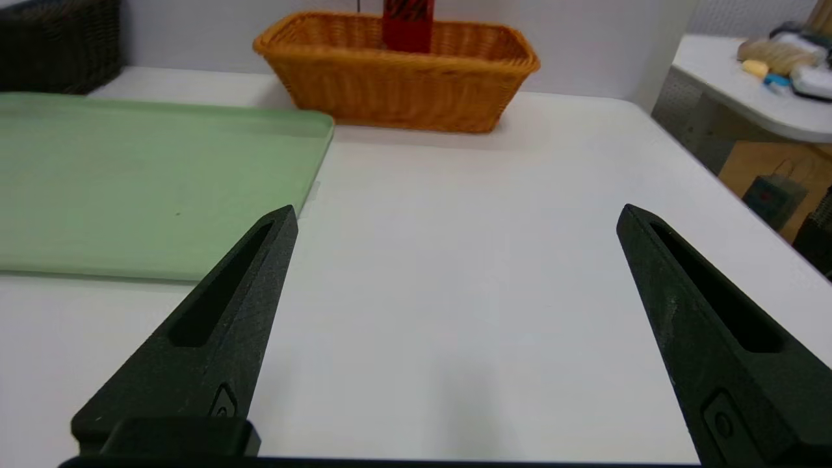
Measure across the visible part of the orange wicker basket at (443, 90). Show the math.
Physical size ~ 25.5 cm
Edge pixels: (268, 62), (522, 81)
Size in the image = sqrt((522 - 268)**2 + (81 - 62)**2) = 255 px
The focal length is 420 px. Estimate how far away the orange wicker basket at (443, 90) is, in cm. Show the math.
Depth = focal length * physical size / size in the image = 420 * 25.5 / 255 = 42.0 cm
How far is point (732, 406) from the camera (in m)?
0.070
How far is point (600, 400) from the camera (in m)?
0.222
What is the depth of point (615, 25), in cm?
55.8
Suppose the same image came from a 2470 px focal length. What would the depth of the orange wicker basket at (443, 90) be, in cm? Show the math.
Depth = focal length * physical size / size in the image = 2470 * 25.5 / 255 = 247.0 cm
